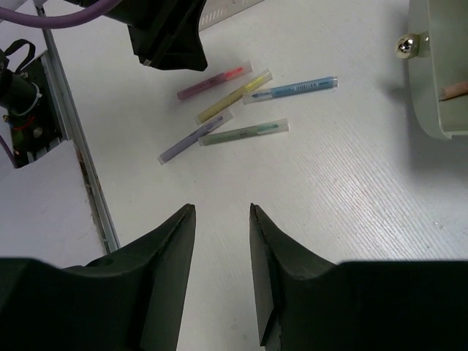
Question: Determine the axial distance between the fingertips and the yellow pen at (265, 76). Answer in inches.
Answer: 10.4 inches

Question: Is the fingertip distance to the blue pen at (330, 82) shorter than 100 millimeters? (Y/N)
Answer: N

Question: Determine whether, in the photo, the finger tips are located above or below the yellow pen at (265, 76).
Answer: below

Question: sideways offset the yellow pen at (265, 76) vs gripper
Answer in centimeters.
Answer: right by 4.6 centimeters

